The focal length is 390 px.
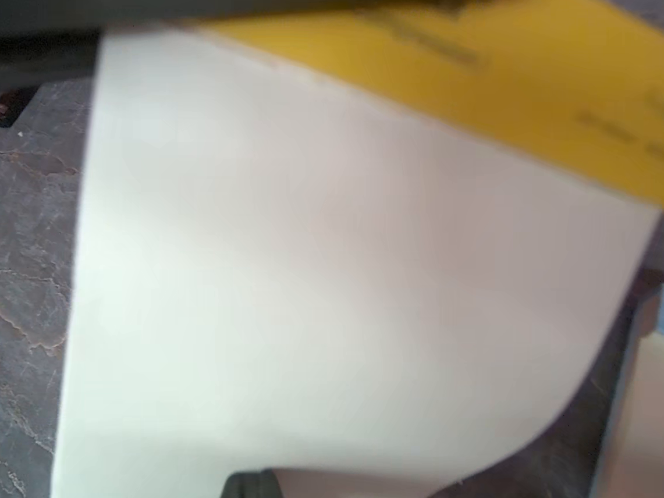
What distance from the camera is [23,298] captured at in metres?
0.229

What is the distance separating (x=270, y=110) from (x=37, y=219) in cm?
28.9

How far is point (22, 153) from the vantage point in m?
0.276

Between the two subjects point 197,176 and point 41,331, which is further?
point 41,331

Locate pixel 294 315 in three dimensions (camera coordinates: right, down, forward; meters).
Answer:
(-0.006, 0.010, 0.063)

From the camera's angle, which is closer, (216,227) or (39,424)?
(216,227)

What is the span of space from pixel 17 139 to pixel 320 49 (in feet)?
1.158

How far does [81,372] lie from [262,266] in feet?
0.115

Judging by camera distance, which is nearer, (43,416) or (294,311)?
(294,311)

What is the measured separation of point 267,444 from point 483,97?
2.61 inches

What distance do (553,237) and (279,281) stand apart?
0.141 ft

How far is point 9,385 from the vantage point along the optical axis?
207mm

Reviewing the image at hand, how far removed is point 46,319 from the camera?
8.73 inches

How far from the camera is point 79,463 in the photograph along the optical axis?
6.8cm

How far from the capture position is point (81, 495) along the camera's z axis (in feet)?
0.240

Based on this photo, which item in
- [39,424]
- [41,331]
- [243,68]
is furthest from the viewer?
[41,331]

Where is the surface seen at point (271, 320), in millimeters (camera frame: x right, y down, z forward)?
(-10, 11, 62)

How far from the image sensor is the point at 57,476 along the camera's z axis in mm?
68

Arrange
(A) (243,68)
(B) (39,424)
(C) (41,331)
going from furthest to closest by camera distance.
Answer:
1. (C) (41,331)
2. (B) (39,424)
3. (A) (243,68)

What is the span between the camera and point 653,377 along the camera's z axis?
0.181 meters

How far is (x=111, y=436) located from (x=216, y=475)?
25mm

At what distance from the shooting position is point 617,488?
0.168m

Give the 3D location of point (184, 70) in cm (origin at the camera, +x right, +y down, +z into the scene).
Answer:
(-1.9, -2.1, 4.7)
